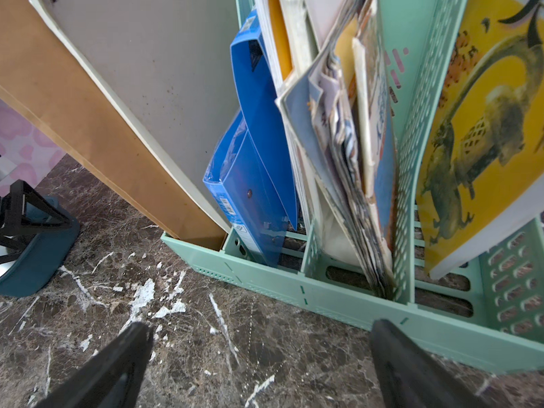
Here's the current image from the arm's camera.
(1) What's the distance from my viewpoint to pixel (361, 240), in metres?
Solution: 0.164 m from the camera.
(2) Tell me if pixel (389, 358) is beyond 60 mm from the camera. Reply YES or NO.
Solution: YES
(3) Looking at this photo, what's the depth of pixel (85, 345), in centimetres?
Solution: Maybe 28.9 cm.
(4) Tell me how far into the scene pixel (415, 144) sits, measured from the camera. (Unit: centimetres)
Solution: The depth is 23.3 cm.
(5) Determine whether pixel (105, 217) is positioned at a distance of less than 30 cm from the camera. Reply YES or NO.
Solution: NO
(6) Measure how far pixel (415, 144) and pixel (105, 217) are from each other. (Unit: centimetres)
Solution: Just about 51.1 cm.
